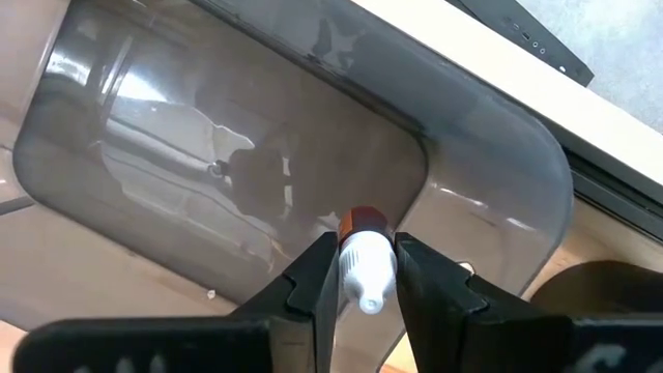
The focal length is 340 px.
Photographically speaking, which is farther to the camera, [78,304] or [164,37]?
[78,304]

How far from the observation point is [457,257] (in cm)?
16.7

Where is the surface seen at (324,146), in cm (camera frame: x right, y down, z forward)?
(-0.6, -2.0, 15.5)

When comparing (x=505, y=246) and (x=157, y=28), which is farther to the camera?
(x=505, y=246)

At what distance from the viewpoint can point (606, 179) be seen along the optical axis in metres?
0.14

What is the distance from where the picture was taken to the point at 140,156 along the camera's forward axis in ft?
0.51

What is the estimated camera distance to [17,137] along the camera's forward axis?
0.15 meters

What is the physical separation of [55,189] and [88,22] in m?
0.08

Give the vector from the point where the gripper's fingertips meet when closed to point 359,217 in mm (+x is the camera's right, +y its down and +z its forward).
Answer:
(-3, -9, 4)

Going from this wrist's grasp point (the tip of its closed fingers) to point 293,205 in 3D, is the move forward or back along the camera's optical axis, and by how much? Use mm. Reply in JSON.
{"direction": "forward", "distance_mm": 51}

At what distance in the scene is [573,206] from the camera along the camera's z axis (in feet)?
0.53

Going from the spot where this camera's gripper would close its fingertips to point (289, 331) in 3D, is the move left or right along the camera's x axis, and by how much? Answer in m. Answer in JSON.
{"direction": "left", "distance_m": 0.017}

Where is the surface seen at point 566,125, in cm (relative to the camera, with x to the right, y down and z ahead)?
(9.7, -2.7, 14.1)

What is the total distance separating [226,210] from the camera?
161 millimetres

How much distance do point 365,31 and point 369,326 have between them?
0.461 ft

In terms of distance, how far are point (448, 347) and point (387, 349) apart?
0.12 m

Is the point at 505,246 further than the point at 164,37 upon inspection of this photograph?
Yes

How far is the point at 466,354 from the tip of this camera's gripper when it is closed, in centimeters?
5.3

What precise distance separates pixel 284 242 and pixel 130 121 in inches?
3.57

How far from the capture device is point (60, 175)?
0.16 metres

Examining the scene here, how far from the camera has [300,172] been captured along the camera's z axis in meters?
0.16

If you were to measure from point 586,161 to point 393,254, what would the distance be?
106 millimetres

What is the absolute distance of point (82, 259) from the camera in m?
0.17

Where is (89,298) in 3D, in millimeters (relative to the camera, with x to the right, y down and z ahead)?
(-127, 56, 170)

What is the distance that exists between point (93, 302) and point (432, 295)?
0.589 ft
